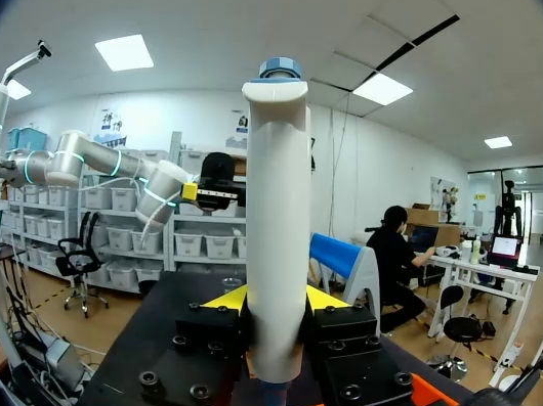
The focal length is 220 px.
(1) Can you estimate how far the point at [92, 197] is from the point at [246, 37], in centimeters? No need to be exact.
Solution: 224 centimeters
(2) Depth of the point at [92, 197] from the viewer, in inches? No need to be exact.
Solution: 68 inches
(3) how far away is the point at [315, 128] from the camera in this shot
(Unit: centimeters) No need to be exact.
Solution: 292 centimeters
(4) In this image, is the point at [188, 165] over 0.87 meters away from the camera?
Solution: yep
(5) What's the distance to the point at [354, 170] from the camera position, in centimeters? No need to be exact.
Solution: 306 centimeters
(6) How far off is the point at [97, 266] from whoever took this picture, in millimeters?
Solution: 1480 millimeters
